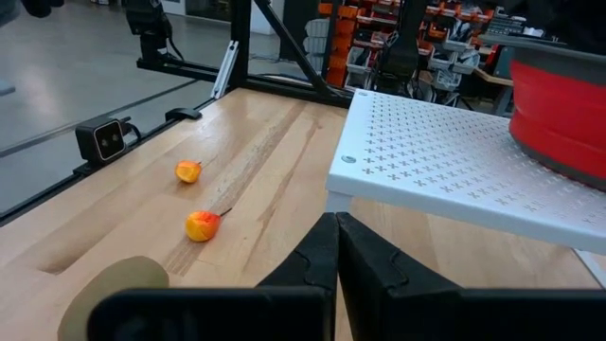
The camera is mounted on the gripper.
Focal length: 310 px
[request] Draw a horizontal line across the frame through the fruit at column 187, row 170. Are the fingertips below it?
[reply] yes
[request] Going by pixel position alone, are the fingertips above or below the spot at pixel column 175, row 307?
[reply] above
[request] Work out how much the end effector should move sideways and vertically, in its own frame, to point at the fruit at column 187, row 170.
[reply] left 15.5 cm and down 7.4 cm
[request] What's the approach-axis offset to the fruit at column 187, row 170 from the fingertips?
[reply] roughly 25.9 cm
